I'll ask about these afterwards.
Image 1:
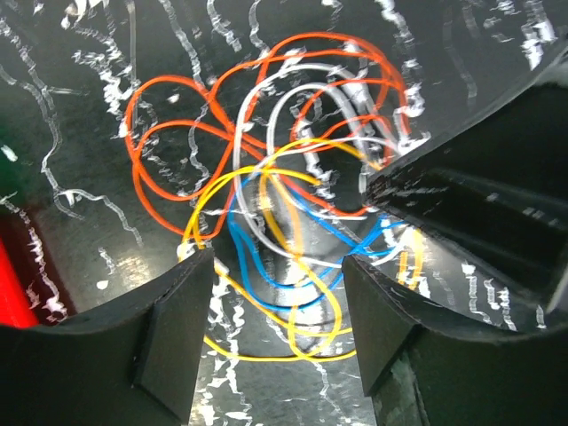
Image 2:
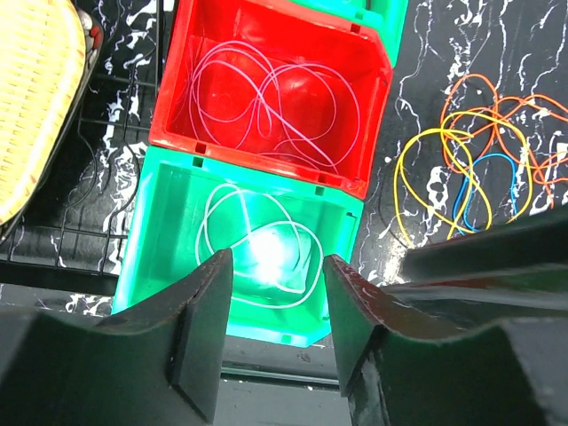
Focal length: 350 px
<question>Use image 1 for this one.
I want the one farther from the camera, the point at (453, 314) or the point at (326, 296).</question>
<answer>Between the point at (453, 314) and the point at (326, 296), the greater distance from the camera belongs to the point at (326, 296).</answer>
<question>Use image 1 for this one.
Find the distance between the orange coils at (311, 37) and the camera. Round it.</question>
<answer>The orange coils at (311, 37) appear at a camera distance of 23 centimeters.</answer>
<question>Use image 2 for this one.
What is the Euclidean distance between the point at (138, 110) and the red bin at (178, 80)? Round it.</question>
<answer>The 3D distance between the point at (138, 110) and the red bin at (178, 80) comes to 9 centimeters.</answer>
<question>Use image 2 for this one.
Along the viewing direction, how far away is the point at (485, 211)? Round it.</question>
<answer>Looking through the camera, the point at (485, 211) is about 37 centimeters away.</answer>
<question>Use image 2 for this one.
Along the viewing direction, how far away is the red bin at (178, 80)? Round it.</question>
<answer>The depth of the red bin at (178, 80) is 23 centimeters.</answer>
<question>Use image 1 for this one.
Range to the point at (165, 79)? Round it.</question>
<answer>The camera depth at the point at (165, 79) is 22 centimeters.</answer>
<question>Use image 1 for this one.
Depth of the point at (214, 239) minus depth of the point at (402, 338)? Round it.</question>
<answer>The extra depth of the point at (214, 239) over the point at (402, 338) is 15 centimeters.</answer>
